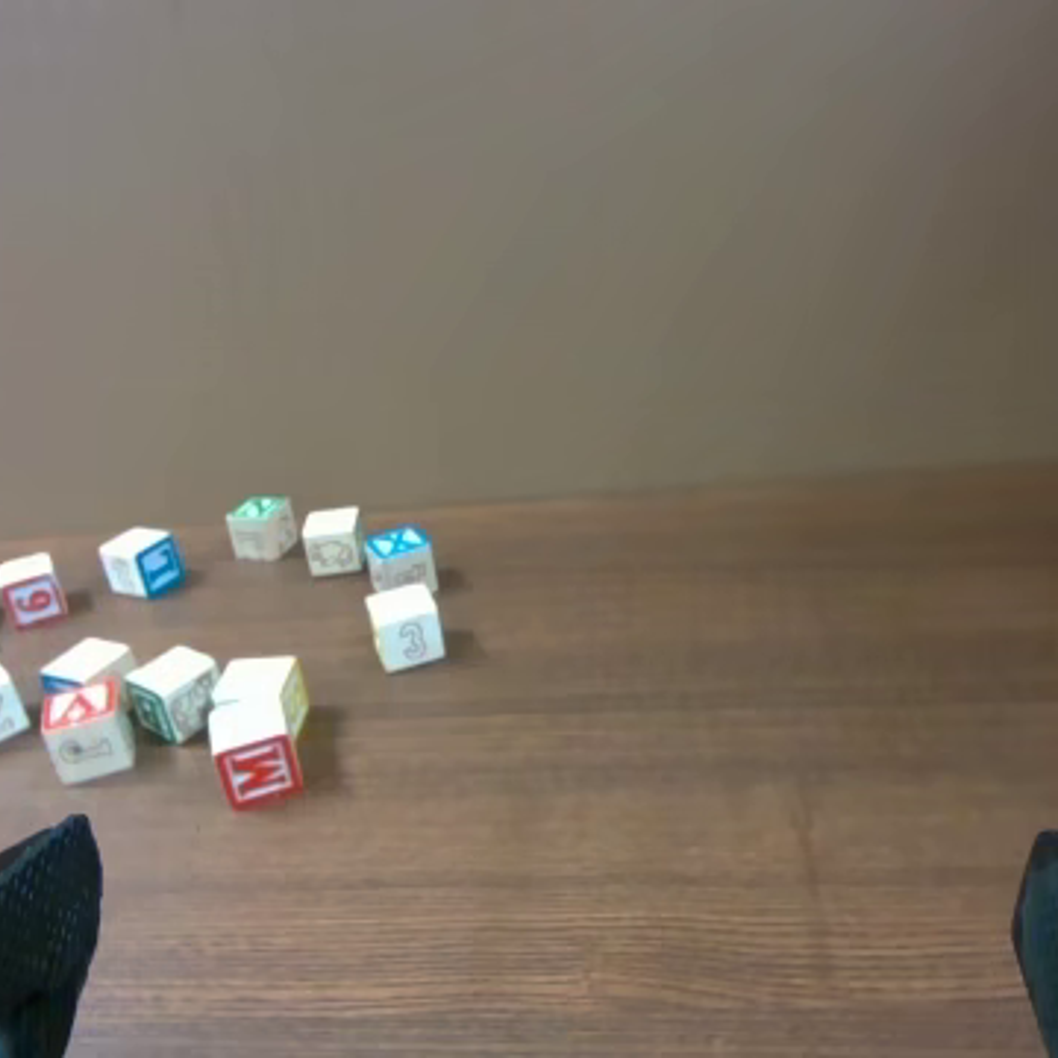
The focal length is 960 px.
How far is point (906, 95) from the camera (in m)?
0.524
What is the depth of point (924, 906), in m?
0.309
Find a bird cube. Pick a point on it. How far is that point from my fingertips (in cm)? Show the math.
Where the fingertips would meet: pixel (556, 877), depth ≈ 9.5 cm
Bird cube: pixel (86, 709), depth ≈ 40.8 cm
Forward = object depth - fingertip depth = 40.8 - 9.5 = 31.3 cm
Right of the fingertips ≈ -20.3 cm
Down from the fingertips ≈ 4.4 cm
Straight-line distance = √(forward² + right² + down²) = √(31.3² + (-20.3)² + 4.4²) = 37.6 cm
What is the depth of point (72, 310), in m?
0.593
